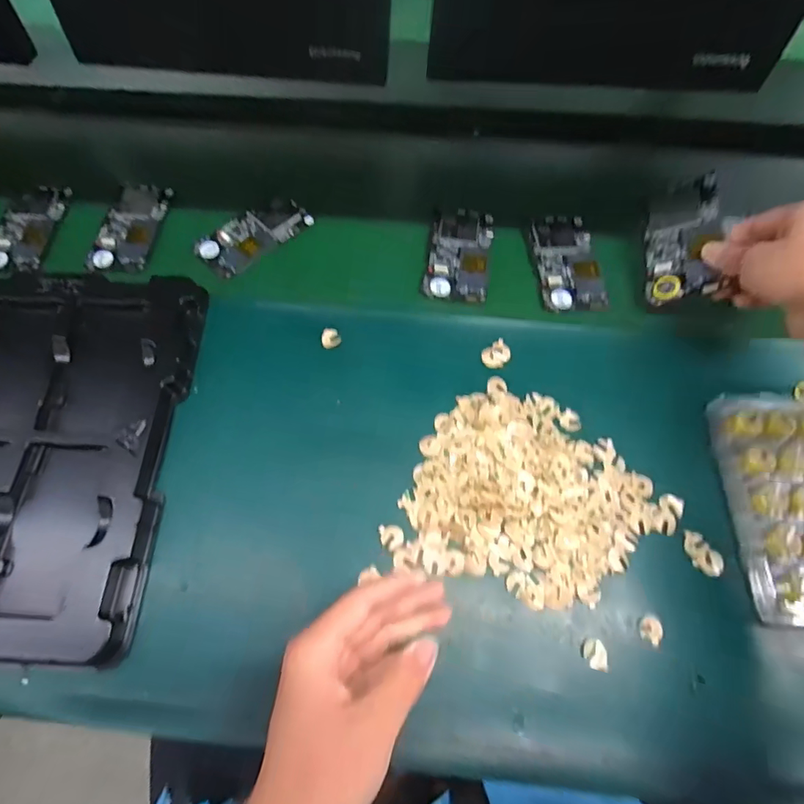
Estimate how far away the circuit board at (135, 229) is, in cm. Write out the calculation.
Opposite edges: (147, 185), (110, 271)
Physical size ≈ 10.4 cm
Size in the image = sqrt((147 - 110)^2 + (271 - 185)^2) = 94 px
Focal length ≈ 480 px
Distance = focal length * physical size / size in the image = 480 * 10.4 / 94 = 53.1 cm
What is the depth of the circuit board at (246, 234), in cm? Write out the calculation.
Opposite edges: (206, 264), (298, 205)
Physical size ≈ 12.0 cm
Size in the image = sqrt((298 - 206)^2 + (264 - 205)^2) = 109 px
Distance = focal length * physical size / size in the image = 480 * 12.0 / 109 = 52.8 cm
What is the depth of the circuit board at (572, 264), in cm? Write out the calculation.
Opposite edges: (554, 215), (577, 310)
Physical size ≈ 10.2 cm
Size in the image = sqrt((577 - 554)^2 + (310 - 215)^2) = 98 px
Distance = focal length * physical size / size in the image = 480 * 10.2 / 98 = 50.0 cm
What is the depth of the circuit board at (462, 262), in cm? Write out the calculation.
Opposite edges: (461, 209), (461, 301)
Physical size ≈ 9.8 cm
Size in the image = 301 - 209 = 92 px
Distance = focal length * physical size / size in the image = 480 * 9.8 / 92 = 51.1 cm
